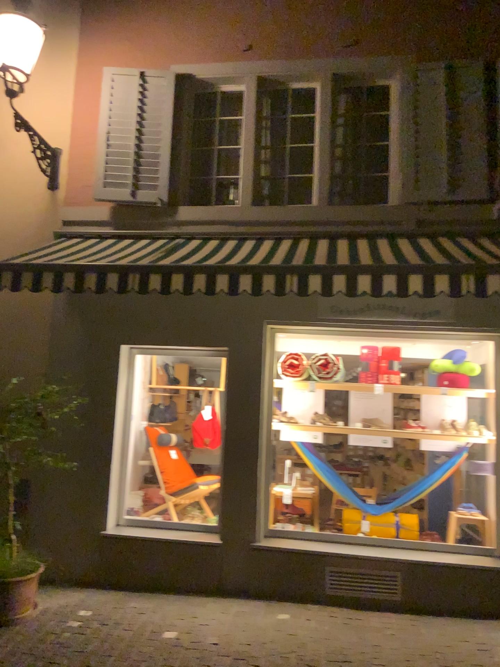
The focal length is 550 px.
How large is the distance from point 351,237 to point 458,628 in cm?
317

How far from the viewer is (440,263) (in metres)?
3.88

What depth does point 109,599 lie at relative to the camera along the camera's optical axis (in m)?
4.56

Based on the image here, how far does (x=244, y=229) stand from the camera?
4855 mm

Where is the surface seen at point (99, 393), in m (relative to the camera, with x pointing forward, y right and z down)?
(4.98, -1.35, 0.60)

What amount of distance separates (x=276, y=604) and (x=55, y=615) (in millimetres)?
1794

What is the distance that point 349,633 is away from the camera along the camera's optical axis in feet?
13.2

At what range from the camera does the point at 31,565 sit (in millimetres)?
4285

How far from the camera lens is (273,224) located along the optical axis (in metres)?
4.98

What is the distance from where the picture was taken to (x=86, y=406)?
4.94m

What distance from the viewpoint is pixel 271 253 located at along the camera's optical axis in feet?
14.1

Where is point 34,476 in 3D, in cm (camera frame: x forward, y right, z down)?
(462, -180, 126)

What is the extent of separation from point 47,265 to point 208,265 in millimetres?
1244

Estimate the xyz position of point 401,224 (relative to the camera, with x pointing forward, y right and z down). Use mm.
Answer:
(4762, 1308, -878)

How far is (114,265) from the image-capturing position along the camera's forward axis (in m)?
4.19
